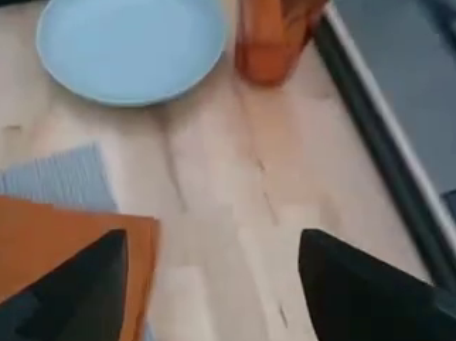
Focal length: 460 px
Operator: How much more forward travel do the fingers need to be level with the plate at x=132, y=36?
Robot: 43.1 cm
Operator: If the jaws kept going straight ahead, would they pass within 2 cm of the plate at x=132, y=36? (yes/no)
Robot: No
